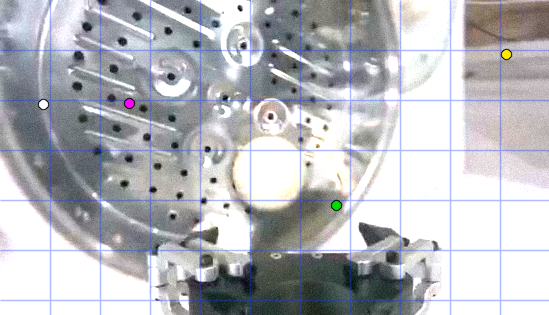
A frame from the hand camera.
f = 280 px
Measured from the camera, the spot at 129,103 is 23.5 centimeters away.
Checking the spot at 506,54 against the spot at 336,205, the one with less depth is the spot at 336,205.
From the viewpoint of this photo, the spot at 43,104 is 20.7 centimeters away.
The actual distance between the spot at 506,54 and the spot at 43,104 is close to 135.8 centimeters.
